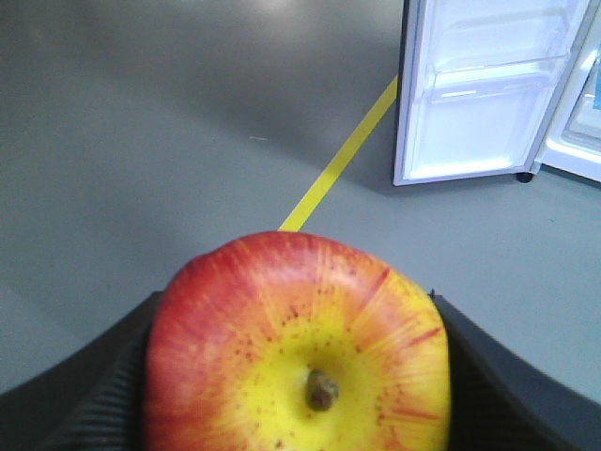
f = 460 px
If I'm looking through this camera, how far away is point (231, 303) in feet? Leave out the unit.
0.3
If I'm looking through this camera, how far away is point (53, 241) in feet? Leave out the unit.
4.7
If I'm looking through this camera, how far away is point (447, 189) in feet? Leave out the unit.
4.5
If I'm looking through this camera, how far away is point (107, 157) in feet? Leave out the unit.
5.4
